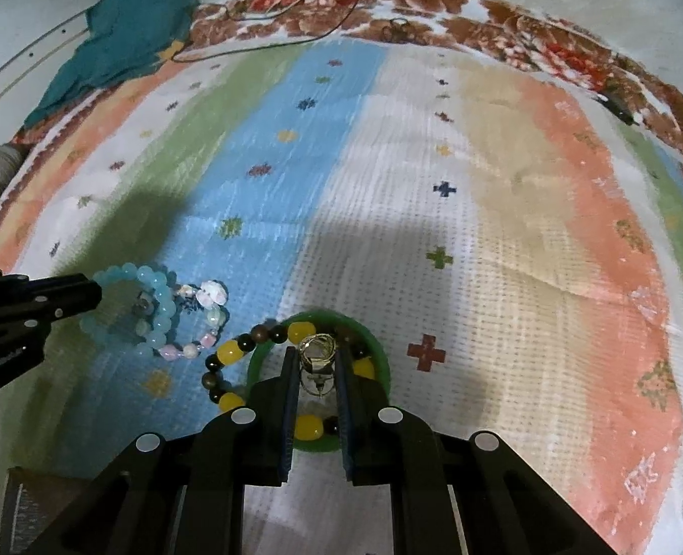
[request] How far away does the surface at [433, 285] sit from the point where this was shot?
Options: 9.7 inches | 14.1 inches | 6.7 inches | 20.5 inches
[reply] 6.7 inches
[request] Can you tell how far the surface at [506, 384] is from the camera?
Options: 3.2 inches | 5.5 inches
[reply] 5.5 inches
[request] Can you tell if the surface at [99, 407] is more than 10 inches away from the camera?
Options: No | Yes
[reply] No
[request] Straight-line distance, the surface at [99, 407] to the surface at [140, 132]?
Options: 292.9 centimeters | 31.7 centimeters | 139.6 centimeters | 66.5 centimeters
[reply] 31.7 centimeters
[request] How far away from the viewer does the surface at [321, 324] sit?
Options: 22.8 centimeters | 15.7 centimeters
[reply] 15.7 centimeters
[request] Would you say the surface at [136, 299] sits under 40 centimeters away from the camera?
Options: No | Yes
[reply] Yes
